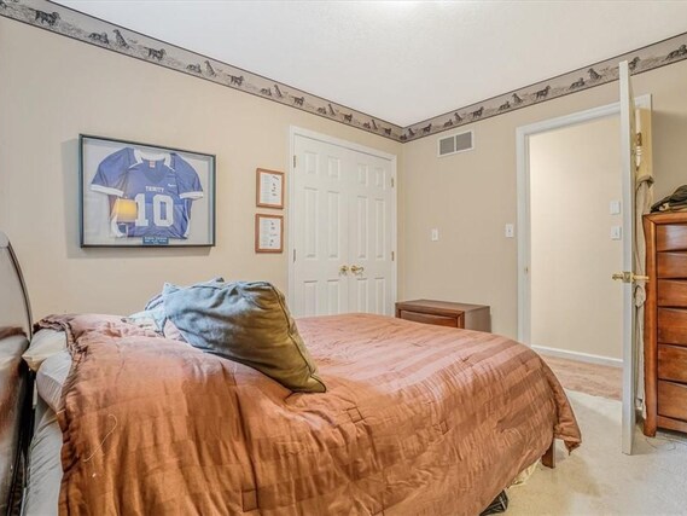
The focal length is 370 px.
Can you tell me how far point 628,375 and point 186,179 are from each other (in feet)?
9.53

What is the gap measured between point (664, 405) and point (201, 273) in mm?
3035

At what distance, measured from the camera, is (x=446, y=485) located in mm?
1190

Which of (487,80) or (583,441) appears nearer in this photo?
(583,441)

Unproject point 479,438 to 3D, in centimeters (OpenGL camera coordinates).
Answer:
(49, -65, -136)

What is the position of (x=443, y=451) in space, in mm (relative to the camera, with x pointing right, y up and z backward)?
(323, -624, -1211)

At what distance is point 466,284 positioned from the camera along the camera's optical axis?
3.67 meters

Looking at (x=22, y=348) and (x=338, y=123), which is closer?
(x=22, y=348)

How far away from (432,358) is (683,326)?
1.67 metres

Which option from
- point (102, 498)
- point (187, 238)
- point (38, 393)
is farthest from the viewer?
point (187, 238)

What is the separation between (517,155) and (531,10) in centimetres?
132

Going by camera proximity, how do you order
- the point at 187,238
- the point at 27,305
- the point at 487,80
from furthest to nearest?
the point at 487,80
the point at 187,238
the point at 27,305

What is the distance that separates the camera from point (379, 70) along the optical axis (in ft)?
9.45

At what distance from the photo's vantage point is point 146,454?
724mm

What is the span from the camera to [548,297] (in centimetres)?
428

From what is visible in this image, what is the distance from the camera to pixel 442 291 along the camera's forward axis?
386cm

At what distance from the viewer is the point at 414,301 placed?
12.8 feet

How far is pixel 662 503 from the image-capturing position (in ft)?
5.34

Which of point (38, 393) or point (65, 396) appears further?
point (38, 393)

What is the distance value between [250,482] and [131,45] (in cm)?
272

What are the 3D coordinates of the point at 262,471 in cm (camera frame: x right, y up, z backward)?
(-18, -48, -84)

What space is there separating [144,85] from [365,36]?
4.90 ft

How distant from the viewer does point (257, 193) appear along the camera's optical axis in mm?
3011
